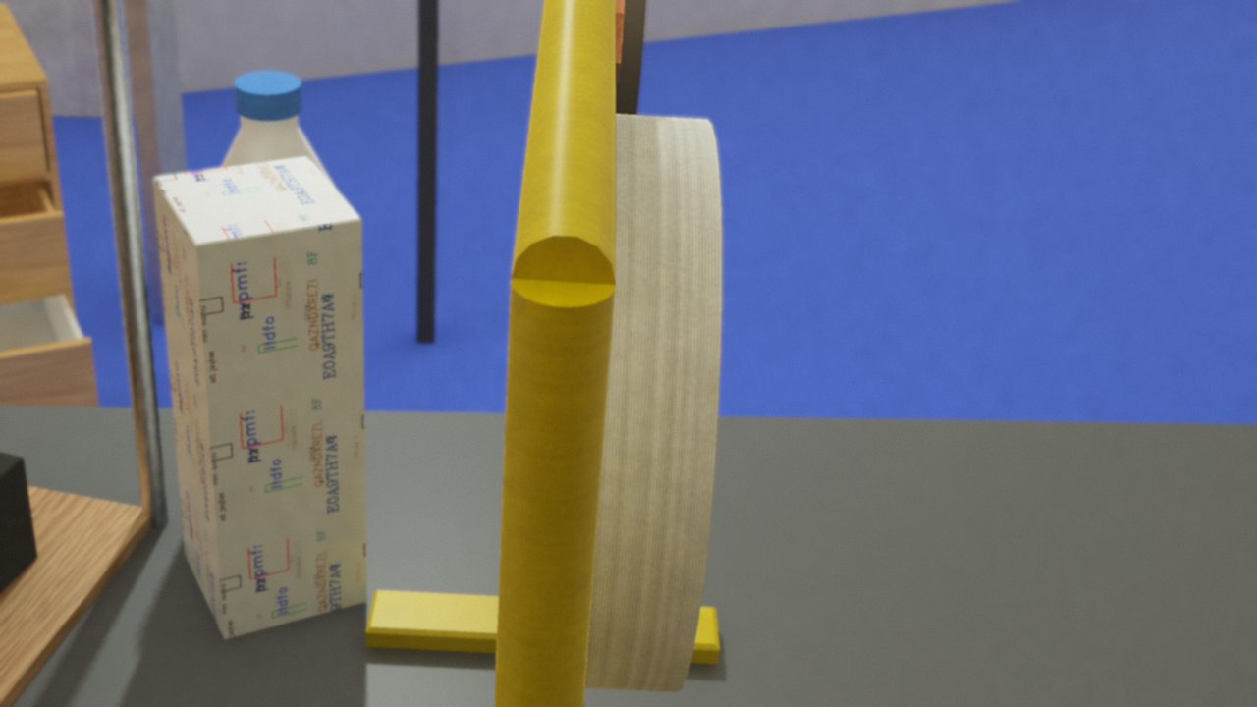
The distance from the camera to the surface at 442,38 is 400 cm.
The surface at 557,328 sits 20 cm from the camera.
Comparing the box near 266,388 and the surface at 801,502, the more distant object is the surface at 801,502.
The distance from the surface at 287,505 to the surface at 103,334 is 222 cm.
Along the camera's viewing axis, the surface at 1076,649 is 76 cm out.
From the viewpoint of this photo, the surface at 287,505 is 70 cm away.
